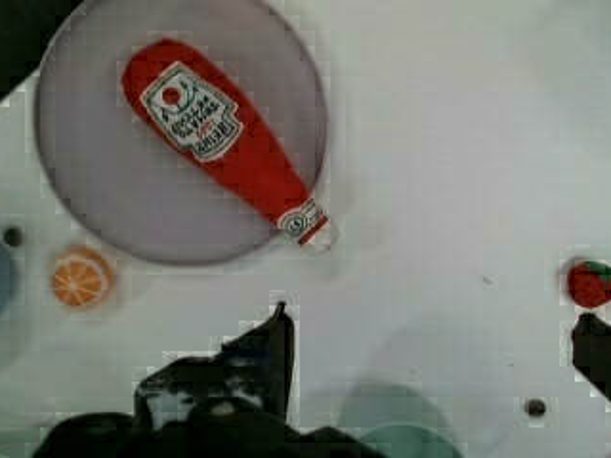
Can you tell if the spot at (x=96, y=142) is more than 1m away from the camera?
No
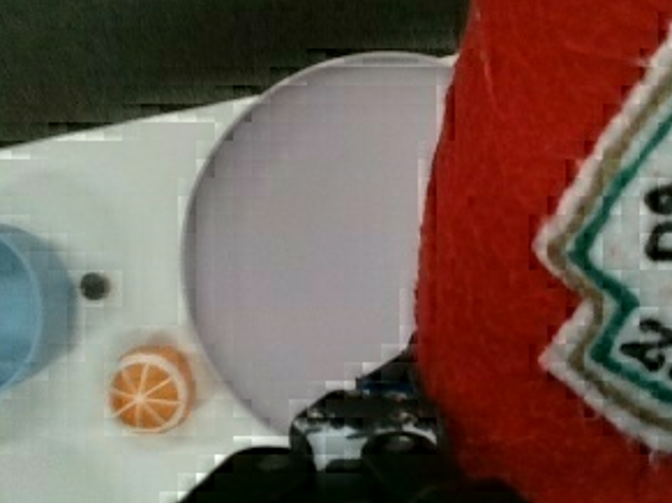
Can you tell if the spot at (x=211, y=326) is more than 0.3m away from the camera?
Yes
